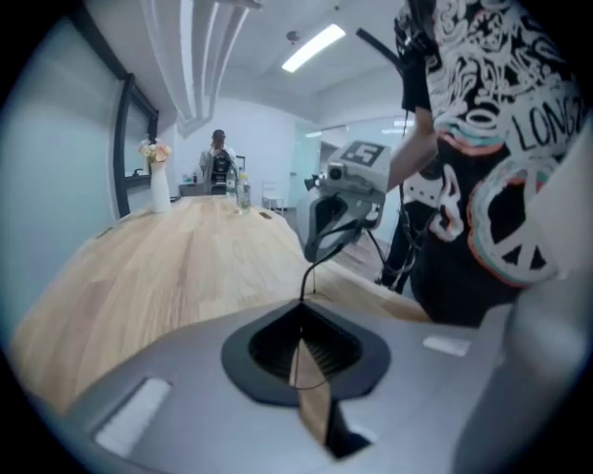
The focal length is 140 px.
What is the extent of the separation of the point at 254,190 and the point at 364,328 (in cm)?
357.4

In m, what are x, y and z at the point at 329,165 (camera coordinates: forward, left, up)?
(0.172, -0.040, 0.090)

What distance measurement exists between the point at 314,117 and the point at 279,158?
5.175 ft

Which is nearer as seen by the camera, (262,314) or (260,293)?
(262,314)

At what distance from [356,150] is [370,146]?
2.3cm

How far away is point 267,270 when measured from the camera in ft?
0.910

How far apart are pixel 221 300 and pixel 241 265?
0.099 meters

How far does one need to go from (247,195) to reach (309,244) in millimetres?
563

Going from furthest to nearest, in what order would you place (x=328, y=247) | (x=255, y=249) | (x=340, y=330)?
(x=255, y=249)
(x=328, y=247)
(x=340, y=330)

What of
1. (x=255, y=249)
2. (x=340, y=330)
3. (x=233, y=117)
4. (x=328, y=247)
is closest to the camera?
(x=340, y=330)

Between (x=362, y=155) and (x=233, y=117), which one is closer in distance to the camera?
(x=362, y=155)

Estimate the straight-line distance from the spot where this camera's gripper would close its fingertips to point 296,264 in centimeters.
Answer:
20.0

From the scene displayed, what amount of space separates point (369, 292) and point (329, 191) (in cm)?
19.5

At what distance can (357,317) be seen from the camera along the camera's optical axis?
7.4cm

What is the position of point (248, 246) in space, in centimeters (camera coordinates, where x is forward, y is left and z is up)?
(35.9, 13.3, -3.6)

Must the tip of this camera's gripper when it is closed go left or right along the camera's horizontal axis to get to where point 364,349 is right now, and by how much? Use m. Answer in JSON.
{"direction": "right", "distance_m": 0.021}

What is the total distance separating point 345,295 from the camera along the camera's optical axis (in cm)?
22.4

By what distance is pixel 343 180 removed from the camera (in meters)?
0.168

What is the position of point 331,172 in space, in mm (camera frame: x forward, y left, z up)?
(174, -43, 80)

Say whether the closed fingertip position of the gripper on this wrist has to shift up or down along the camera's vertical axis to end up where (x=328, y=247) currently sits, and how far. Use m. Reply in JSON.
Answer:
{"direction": "up", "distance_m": 0.040}

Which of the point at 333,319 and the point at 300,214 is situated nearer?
the point at 333,319

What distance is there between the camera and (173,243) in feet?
1.037

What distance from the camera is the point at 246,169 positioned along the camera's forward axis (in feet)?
9.700

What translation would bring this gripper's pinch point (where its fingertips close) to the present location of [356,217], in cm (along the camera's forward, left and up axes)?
(2.8, -5.1, 7.0)

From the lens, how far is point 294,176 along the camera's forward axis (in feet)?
11.856

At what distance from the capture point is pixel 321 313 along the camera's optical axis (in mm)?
82

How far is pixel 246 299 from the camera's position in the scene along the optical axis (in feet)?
0.667
